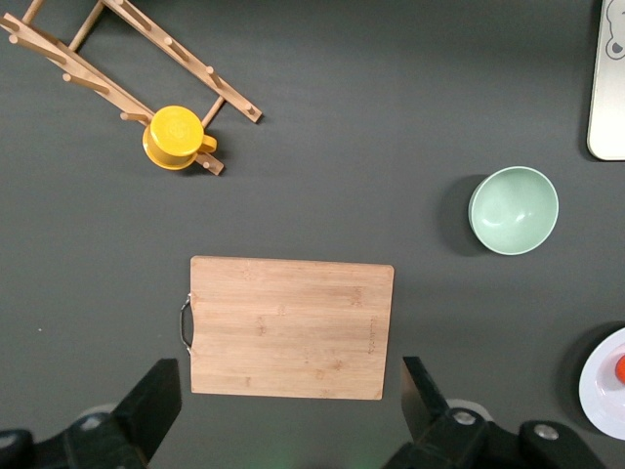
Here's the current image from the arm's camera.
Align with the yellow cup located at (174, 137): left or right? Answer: Left
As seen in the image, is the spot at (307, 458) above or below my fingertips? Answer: Below
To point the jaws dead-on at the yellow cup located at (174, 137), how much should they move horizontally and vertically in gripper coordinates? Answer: Left 17 cm, up 16 cm
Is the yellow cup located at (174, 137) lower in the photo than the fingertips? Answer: No
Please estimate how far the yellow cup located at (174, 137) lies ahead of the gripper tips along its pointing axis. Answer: 34 cm
